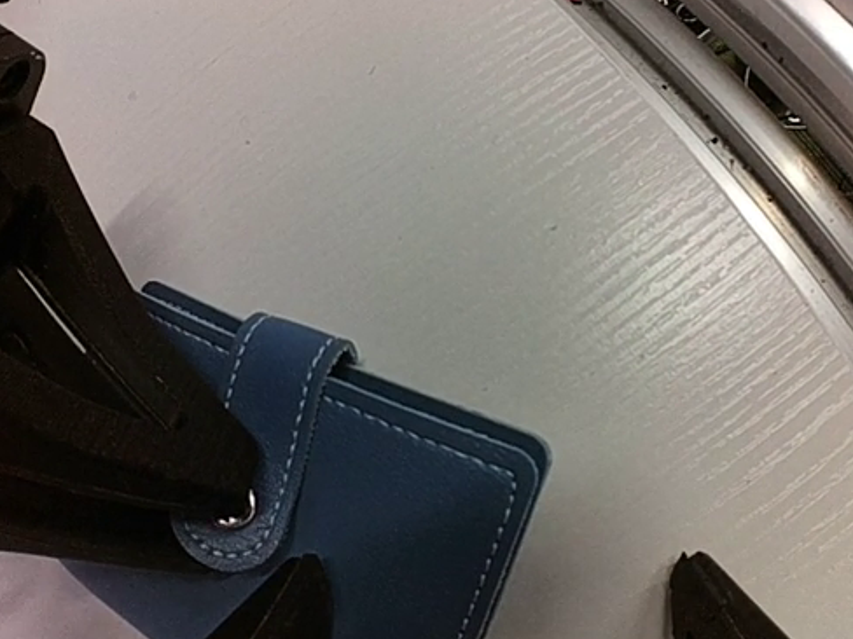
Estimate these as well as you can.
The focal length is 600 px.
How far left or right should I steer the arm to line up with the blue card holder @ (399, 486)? Maybe 17 millimetres left.
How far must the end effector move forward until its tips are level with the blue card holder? Around 12 millimetres forward.
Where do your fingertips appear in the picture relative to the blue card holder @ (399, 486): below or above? In the picture, the fingertips are below the blue card holder @ (399, 486).
